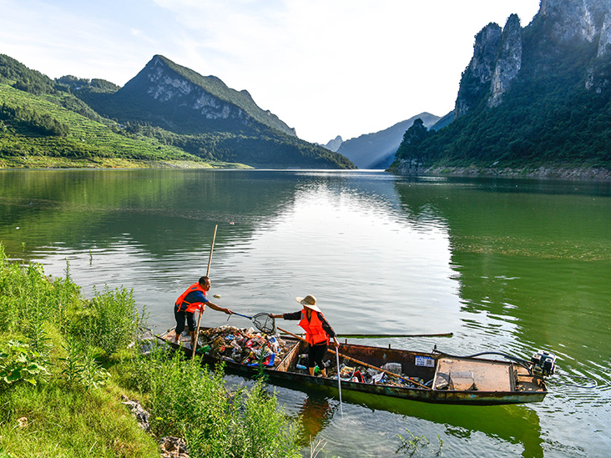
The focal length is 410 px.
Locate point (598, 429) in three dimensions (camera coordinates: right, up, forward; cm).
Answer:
(701, -479, 995)

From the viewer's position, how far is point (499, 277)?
22.7 meters

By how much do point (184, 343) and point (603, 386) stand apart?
41.0 ft

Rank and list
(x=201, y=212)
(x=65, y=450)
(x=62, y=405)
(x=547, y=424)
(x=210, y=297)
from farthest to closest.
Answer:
(x=201, y=212)
(x=210, y=297)
(x=547, y=424)
(x=62, y=405)
(x=65, y=450)

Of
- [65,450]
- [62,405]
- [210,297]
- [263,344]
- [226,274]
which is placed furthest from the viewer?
[226,274]

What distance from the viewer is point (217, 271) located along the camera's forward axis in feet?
74.3

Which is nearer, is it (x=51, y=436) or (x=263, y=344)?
(x=51, y=436)

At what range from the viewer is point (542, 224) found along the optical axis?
127 ft

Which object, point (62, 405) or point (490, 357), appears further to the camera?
point (490, 357)

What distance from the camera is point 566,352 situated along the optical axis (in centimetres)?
1381

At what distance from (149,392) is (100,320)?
311cm

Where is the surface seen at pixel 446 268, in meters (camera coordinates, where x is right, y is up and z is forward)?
(8.42, -2.34, 24.62)

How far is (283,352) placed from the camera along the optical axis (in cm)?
1292

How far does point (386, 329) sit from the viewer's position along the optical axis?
1582cm

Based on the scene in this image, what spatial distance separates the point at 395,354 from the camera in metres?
12.3

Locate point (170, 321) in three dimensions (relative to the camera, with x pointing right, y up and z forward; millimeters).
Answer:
(-5279, -3625, 15898)

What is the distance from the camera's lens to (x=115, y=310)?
11427 millimetres

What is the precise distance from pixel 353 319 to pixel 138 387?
30.6 ft

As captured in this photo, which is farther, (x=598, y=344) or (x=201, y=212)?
(x=201, y=212)

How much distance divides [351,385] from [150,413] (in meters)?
5.26

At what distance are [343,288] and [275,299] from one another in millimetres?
3785

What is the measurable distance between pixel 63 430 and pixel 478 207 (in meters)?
52.5

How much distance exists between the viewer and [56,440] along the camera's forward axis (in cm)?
584
